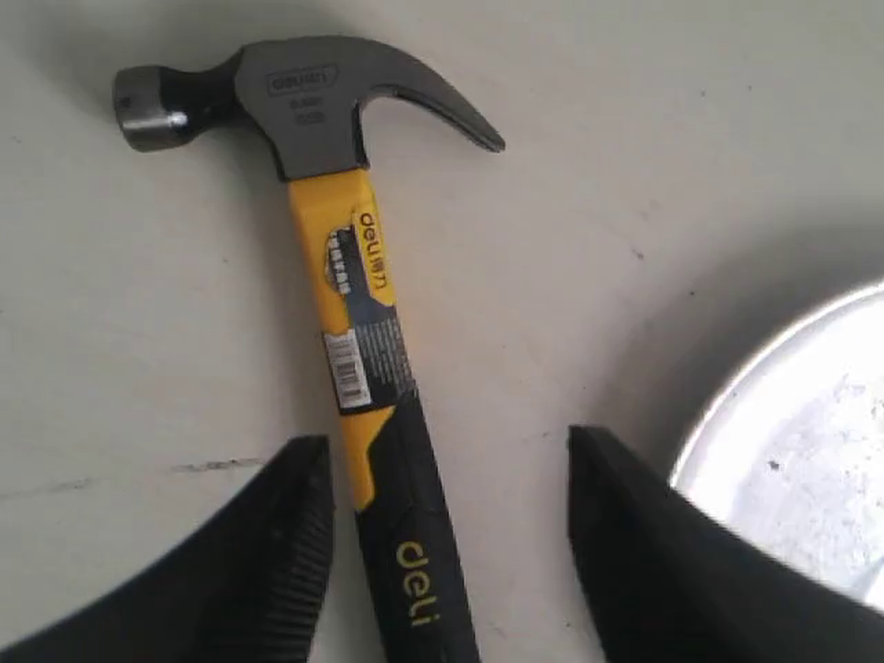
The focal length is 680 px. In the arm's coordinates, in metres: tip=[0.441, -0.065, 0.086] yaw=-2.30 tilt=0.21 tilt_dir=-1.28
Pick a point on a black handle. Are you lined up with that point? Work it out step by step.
Black handle: at (406, 535)
Spot straight below the gripper: (411, 351)
Offset right in the picture ≈ -0.002 m
Offset up in the picture ≈ -0.055 m
Picture right, in the arm's axes = (cos(yaw), sin(yaw)) = (cos(-2.30), sin(-2.30)) = (-0.666, -0.746)
Picture up, in the arm's axes = (-sin(yaw), cos(yaw)) = (0.746, -0.666)
Move = offset right · picture right + offset up · picture up = -0.002 · (-0.666, -0.746) + (-0.055) · (0.746, -0.666) = (-0.040, 0.038) m
New position = tip + move = (0.441, -0.065) + (-0.040, 0.038) = (0.401, -0.027) m
Distance to move = √((-0.040)² + 0.038²) = 0.055 m
Lined up (within 0.02 m)? 0.055 ≥ 0.02, so no
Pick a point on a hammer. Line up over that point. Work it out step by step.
Hammer: at (301, 90)
Spot straight below the gripper: (411, 351)
Offset right in the picture ≈ -0.030 m
Offset up in the picture ≈ 0.076 m
Picture right, in the arm's axes = (cos(yaw), sin(yaw)) = (cos(-2.30), sin(-2.30)) = (-0.666, -0.746)
Picture up, in the arm's axes = (-sin(yaw), cos(yaw)) = (0.746, -0.666)
Move = offset right · picture right + offset up · picture up = -0.030 · (-0.666, -0.746) + 0.076 · (0.746, -0.666) = (0.077, -0.028) m
New position = tip + move = (0.441, -0.065) + (0.077, -0.028) = (0.518, -0.093) m
Distance to move = √(0.077² + (-0.028)²) = 0.082 m
Lined up before the move (within 0.02 m)? 0.082 ≥ 0.02, so no
